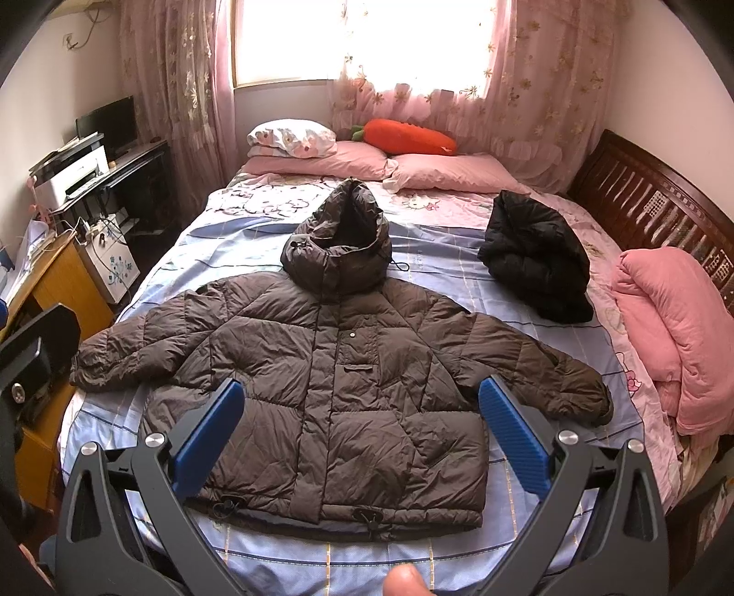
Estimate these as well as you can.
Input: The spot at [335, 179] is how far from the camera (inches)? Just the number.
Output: 43.5
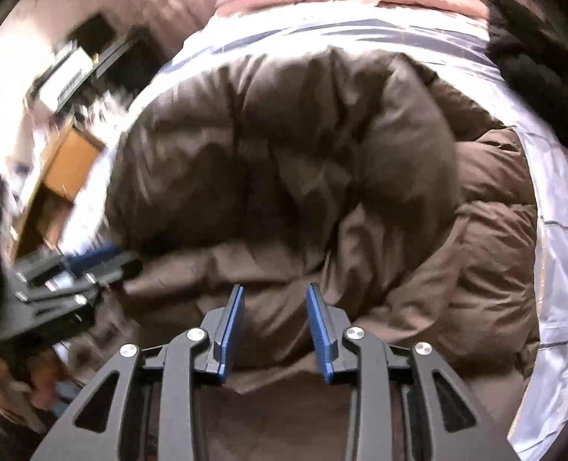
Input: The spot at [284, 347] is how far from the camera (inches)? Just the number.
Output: 6.1
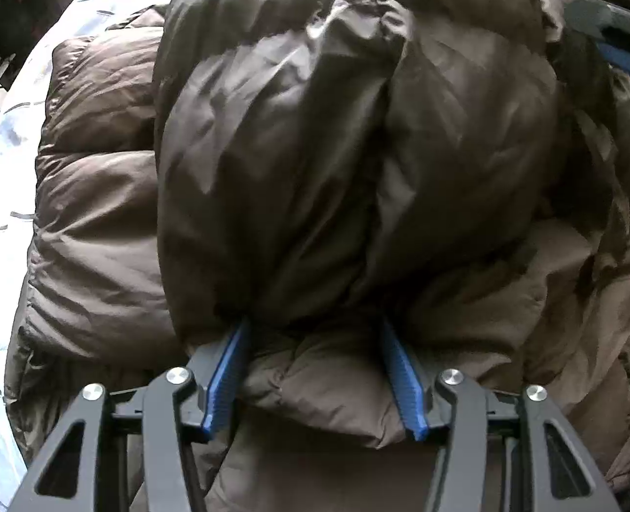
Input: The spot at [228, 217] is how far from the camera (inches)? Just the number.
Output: 3.1
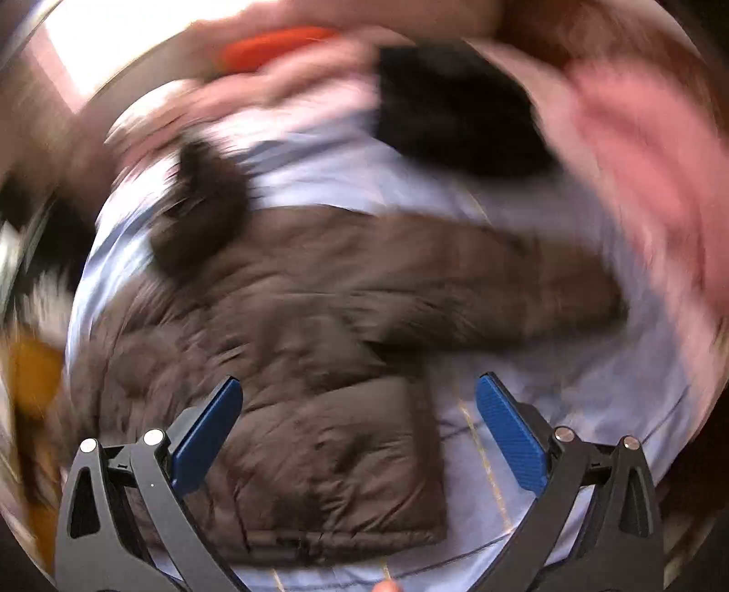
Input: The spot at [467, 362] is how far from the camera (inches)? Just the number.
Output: 11.9
